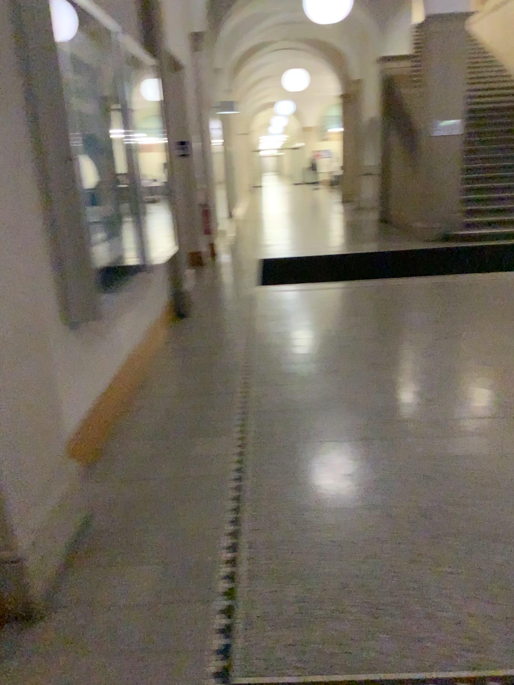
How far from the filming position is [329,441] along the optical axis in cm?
293

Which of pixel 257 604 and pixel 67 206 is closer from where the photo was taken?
pixel 257 604

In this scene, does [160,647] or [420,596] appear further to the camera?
[420,596]

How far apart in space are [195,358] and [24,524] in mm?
2395

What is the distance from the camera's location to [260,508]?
2.39m

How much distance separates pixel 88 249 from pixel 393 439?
1.90 m

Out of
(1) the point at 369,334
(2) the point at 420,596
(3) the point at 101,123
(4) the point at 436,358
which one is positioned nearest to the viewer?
(2) the point at 420,596

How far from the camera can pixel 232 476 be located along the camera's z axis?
265 centimetres

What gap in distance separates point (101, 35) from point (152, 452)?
2480mm

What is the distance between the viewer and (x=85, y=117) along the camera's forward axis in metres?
3.18

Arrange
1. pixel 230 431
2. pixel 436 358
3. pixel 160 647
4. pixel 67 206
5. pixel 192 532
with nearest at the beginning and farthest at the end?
pixel 160 647 < pixel 192 532 < pixel 67 206 < pixel 230 431 < pixel 436 358

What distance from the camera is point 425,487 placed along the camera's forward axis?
248 centimetres

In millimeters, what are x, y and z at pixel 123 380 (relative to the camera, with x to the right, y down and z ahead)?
(-903, 306, 3871)

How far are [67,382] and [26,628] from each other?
4.36 feet

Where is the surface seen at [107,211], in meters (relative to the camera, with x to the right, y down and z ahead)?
(-0.93, -0.77, 3.56)

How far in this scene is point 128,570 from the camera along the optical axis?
2.06 m

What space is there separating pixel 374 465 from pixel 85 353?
1.74 meters

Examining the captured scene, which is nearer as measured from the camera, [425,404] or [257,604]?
[257,604]

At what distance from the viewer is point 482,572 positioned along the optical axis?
198 centimetres

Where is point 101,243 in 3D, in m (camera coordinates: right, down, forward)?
(-0.94, -0.56, 3.47)

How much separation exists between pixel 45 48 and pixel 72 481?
199 centimetres

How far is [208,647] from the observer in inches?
67.6

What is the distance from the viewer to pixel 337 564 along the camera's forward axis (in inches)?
79.8
